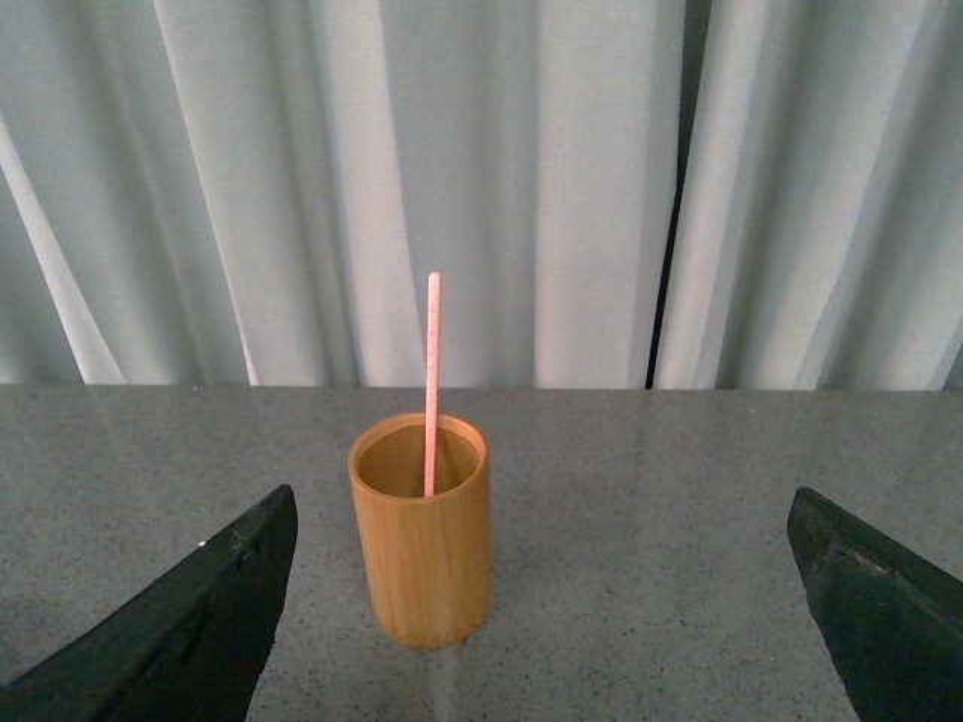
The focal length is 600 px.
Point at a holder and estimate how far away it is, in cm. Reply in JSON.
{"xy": [423, 572], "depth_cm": 34.0}
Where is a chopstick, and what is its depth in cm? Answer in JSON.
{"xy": [434, 378], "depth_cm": 37.0}
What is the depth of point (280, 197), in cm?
56.0
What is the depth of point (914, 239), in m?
0.586
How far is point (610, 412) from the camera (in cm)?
60.8
